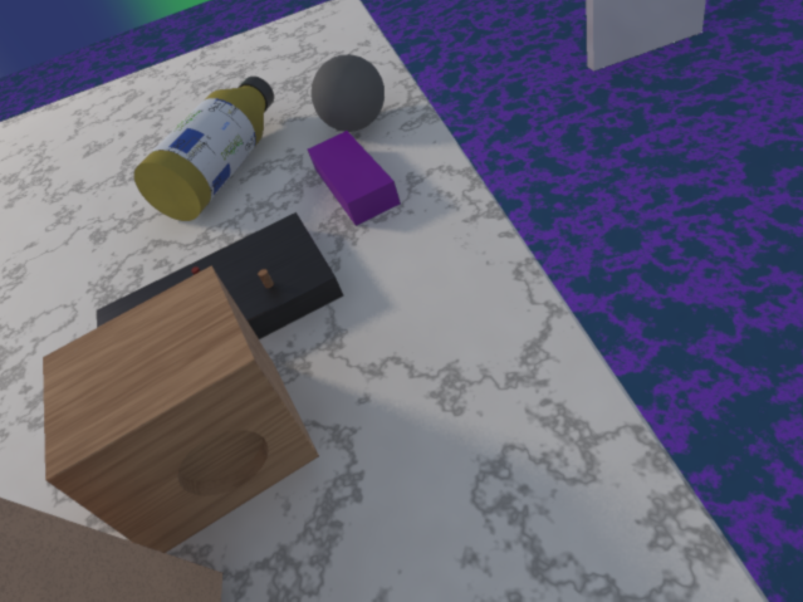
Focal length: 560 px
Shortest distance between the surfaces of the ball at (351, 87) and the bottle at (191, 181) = 0.046 m
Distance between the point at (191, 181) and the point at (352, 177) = 0.114 m
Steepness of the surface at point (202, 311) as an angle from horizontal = 0 deg
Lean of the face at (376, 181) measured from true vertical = 89 deg
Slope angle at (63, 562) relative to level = 70 deg
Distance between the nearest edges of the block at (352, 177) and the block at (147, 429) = 0.107 m
